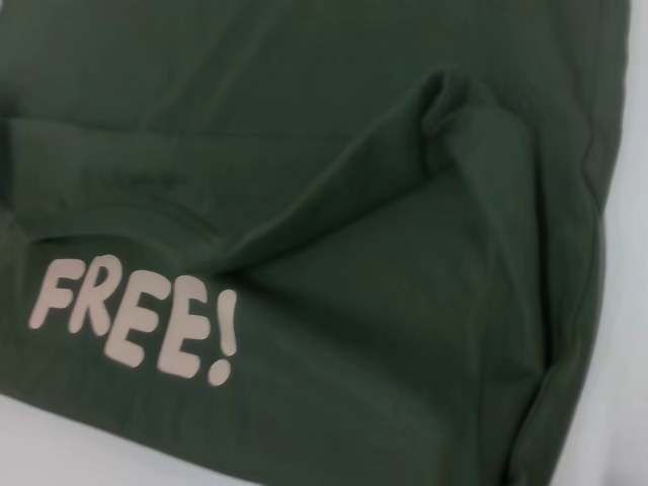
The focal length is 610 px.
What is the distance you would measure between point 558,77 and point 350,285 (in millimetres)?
132

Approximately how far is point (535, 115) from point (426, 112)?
0.157 feet

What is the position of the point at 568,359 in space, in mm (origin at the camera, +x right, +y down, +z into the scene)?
(92, 45, 239)

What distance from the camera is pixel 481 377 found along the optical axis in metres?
0.251

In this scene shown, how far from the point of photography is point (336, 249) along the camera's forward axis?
12.06 inches

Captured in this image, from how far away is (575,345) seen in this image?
0.239 meters

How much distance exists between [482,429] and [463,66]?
6.71 inches

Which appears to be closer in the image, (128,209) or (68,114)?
(128,209)

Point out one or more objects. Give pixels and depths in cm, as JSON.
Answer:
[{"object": "lettering", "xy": [137, 323], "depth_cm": 35.6}]

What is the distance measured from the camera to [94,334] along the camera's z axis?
370 millimetres

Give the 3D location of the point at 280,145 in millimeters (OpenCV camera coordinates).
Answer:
(-28, -56, 344)

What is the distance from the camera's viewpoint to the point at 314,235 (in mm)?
309

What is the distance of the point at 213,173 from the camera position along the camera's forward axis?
1.192 feet

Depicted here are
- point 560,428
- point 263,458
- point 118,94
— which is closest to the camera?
point 560,428

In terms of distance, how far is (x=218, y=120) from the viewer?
1.227 ft

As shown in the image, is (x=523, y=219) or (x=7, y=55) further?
(x=7, y=55)

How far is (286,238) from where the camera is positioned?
311 mm

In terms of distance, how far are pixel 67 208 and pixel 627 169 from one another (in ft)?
1.121
